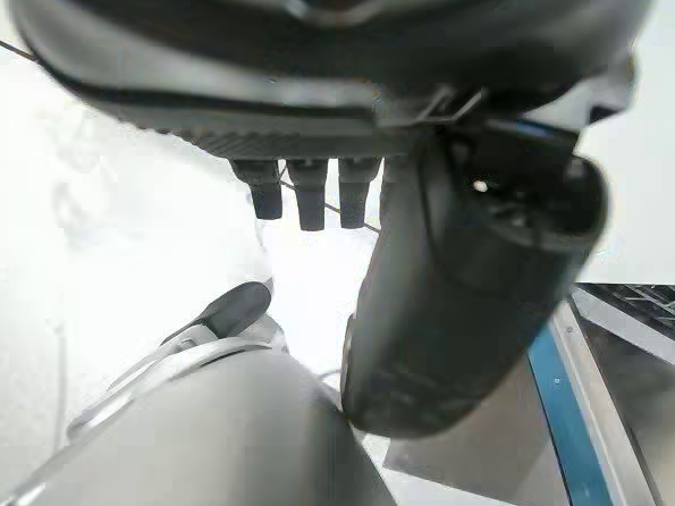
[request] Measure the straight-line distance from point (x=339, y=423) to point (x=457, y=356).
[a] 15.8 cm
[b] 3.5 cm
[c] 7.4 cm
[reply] [c]
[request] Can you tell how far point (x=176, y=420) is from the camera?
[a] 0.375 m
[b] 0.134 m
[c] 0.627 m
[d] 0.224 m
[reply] [b]
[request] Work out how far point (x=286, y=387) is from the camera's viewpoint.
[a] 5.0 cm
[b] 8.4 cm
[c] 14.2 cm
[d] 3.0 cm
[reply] [c]
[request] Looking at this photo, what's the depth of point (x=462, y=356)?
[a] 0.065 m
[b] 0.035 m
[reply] [a]
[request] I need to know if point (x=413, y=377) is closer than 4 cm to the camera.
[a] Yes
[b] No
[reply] [b]
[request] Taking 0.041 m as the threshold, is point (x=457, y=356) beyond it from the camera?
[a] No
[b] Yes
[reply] [b]
